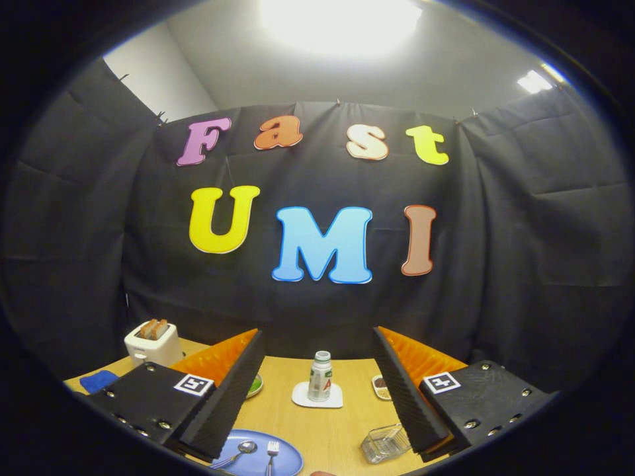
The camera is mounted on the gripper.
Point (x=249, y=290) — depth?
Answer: The distance from the camera to point (x=249, y=290) is 757 mm.
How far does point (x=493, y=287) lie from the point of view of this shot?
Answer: Seen from the camera, point (x=493, y=287) lies at a depth of 716 mm.
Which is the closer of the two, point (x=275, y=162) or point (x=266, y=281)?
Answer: Point (x=275, y=162) and point (x=266, y=281) differ in depth, and the closer of them is point (x=266, y=281).
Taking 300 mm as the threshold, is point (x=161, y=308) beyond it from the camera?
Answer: Yes
